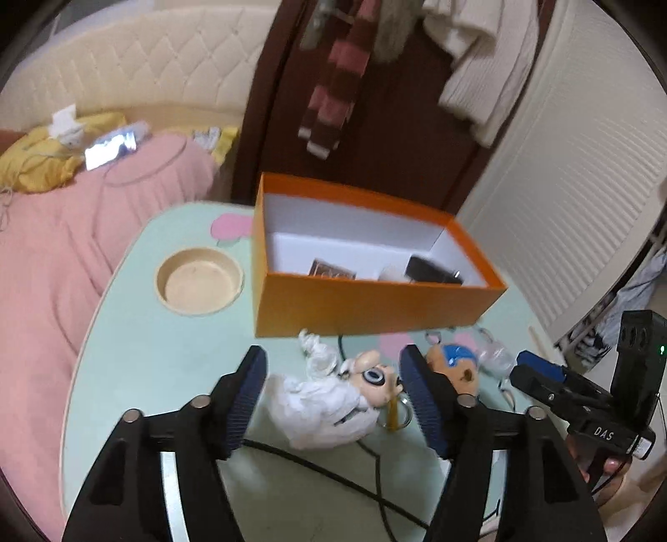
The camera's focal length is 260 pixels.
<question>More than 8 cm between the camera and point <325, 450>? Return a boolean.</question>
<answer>True</answer>
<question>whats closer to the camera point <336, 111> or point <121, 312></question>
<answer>It looks like point <121, 312> is nearer.</answer>
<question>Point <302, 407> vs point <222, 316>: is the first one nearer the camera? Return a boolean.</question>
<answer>True</answer>
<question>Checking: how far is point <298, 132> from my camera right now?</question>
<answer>I'd estimate 64.6 cm.</answer>
